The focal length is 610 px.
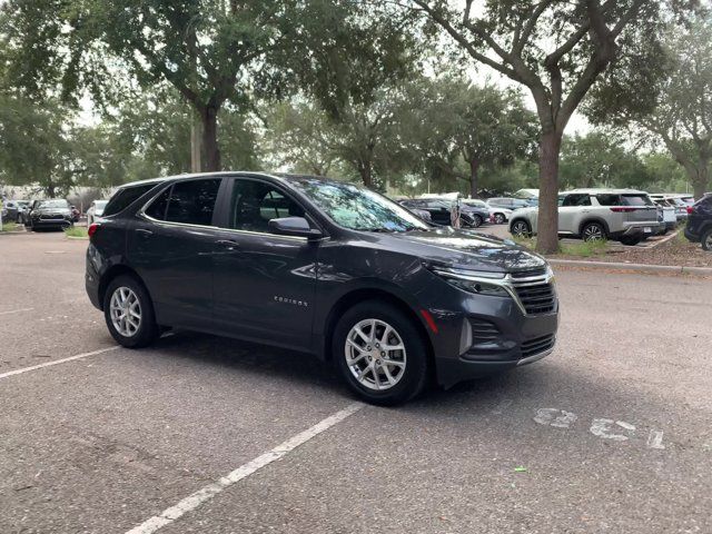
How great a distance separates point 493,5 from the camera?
15.1 meters

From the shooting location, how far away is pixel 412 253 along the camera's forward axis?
4.35 metres

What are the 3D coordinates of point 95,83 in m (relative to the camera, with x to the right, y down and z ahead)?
(-8.57, -6.01, 20.05)

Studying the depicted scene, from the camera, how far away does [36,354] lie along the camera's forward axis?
5879mm

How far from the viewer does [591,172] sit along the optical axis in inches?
2672

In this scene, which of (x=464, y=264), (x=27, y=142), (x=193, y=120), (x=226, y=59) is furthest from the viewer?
(x=27, y=142)

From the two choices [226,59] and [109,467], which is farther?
[226,59]

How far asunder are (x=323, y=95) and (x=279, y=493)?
17.7 meters

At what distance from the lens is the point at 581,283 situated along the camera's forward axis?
11102 mm

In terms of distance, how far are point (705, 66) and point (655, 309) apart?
88.3 ft

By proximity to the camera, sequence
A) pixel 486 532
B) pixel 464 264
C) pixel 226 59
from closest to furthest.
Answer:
pixel 486 532
pixel 464 264
pixel 226 59

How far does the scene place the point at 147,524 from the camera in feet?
9.52

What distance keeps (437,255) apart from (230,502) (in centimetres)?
213

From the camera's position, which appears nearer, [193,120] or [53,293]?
[53,293]

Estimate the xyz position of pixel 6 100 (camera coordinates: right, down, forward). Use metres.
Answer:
(-17.99, -8.55, 31.39)

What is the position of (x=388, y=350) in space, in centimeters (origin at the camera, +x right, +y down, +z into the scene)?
(23, 60, 437)

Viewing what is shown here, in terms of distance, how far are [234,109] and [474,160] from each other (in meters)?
29.3

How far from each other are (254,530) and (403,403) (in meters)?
1.75

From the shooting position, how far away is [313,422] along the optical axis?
4168 mm

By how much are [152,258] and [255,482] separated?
303 cm

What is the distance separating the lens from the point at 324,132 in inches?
1615

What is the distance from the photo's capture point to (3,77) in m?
21.8

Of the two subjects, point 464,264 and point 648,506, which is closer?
point 648,506
